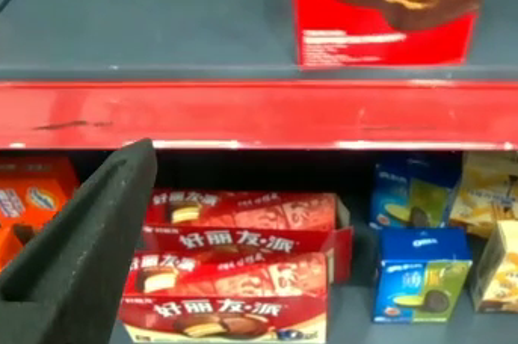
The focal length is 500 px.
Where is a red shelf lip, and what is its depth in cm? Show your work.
Location: (331, 115)
Edges: (380, 80), (380, 148)
Size in the image = 148 - 80 = 68 px
Real size ≈ 3.5 cm
Depth = focal length · real size / size in the image = 500 · 3.5 / 68 = 25.7 cm
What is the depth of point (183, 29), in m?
0.28
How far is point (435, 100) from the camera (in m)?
0.25
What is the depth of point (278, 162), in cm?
68.5
